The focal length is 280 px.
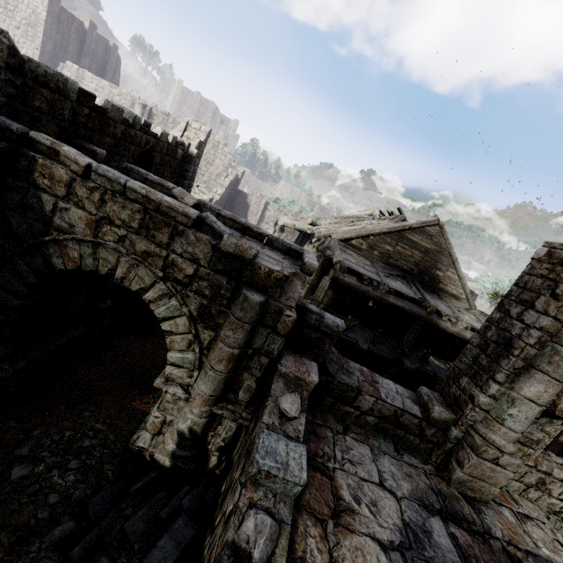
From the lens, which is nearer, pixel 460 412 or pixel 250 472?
pixel 250 472

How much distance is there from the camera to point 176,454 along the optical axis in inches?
204

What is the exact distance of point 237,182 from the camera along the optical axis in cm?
2734

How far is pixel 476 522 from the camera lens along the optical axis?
539 centimetres

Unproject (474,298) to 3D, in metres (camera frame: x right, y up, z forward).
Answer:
(10.72, -0.95, 15.63)

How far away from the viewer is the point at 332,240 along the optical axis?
43.4 ft

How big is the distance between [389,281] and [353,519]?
31.6 feet

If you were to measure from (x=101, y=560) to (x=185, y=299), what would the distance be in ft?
12.7

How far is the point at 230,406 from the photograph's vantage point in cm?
525

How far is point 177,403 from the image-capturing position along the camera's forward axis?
532 cm

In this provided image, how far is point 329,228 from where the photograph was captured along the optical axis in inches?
612

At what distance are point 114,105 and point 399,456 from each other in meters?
10.2

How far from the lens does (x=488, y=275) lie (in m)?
58.6

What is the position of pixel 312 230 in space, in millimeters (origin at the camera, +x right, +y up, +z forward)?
(1818, 2996, 16391)

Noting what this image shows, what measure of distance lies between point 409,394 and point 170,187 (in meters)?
7.37

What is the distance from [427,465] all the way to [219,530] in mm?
4990

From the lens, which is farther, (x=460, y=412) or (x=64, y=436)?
(x=460, y=412)

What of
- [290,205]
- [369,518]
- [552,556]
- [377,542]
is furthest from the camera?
[290,205]

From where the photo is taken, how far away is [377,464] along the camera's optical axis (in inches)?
221

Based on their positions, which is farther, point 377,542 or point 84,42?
point 84,42

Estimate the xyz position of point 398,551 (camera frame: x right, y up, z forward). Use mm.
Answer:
(1734, -3981, 4156)

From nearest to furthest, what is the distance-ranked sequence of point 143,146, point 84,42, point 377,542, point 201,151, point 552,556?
1. point 377,542
2. point 552,556
3. point 143,146
4. point 201,151
5. point 84,42

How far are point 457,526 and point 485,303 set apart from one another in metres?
61.6
